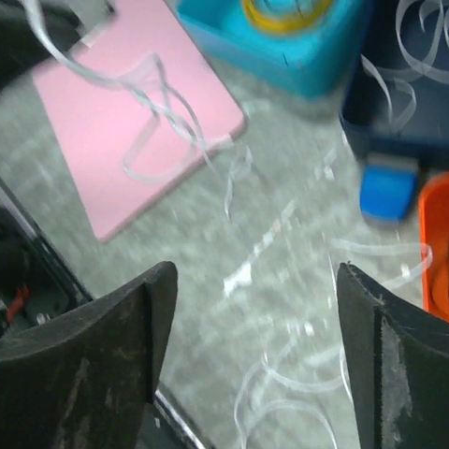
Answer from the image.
[INFO] 3D dist the yellow coil near x=271, y=23 to the blue eraser near x=387, y=180: 225 millimetres
[INFO] width across the blue eraser: 42 millimetres
[INFO] the blue eraser range from camera: 336 millimetres
[INFO] range to the yellow coil: 435 millimetres
